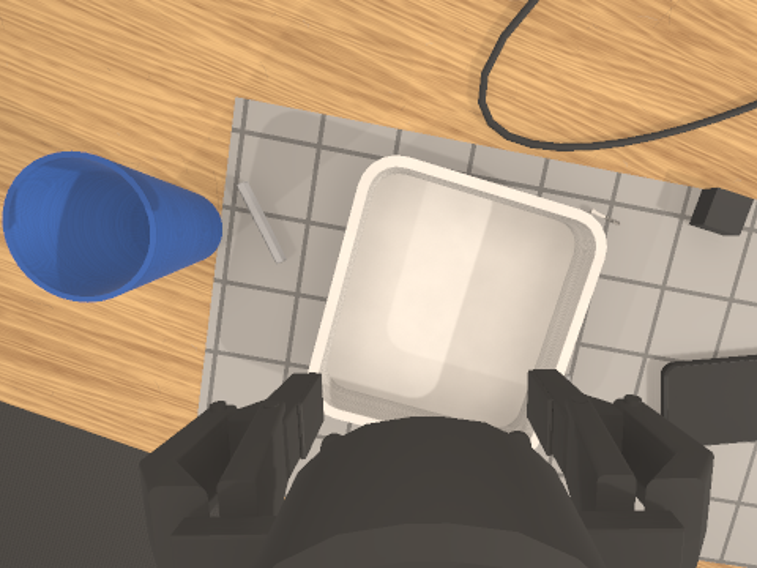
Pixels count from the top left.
Prompt: From the gripper's perspective, how far above or below its aim is the phone at pixel (756, 396), in inches?
Response: Shift 3.1 in down to line up.

Prompt: From the gripper's perspective, how far above or below its aim is the block at pixel (721, 212), in inches?
Response: Shift 2.6 in up to line up.

Prompt: From the gripper's perspective, how far above or below its aim is the cup at pixel (103, 226), in inches?
Response: Shift 2.2 in up to line up.

Prompt: From the gripper's perspective, how far above or below its aim is the driver bit at pixel (261, 223), in inches?
Response: Shift 2.3 in up to line up.

Prompt: From the gripper's perspective, how far above or below its aim is pixel (2, 127), in inches?
Response: Shift 5.0 in up to line up.

Prompt: Out of pixel (718, 302) and the tray at pixel (451, 297), which is closer to the end effector?
Response: Should be the tray at pixel (451, 297).

Prompt: In this image, how far are the gripper's fingertips from pixel (22, 336), in inches?
Response: Around 13.9 in to pixel (22, 336).

Prompt: Tell me the along-axis distance from the gripper's tips to the cup at pixel (103, 226). Use inches.
Response: Something like 5.1 in.

